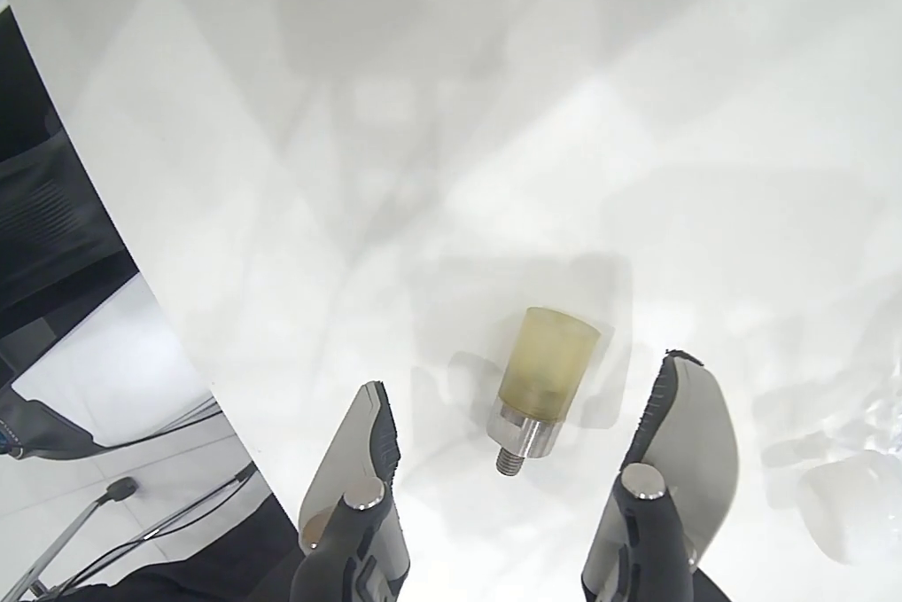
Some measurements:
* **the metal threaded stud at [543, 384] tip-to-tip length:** 6.2 centimetres
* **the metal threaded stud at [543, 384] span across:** 2.5 centimetres
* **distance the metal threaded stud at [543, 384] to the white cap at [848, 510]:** 9.6 centimetres
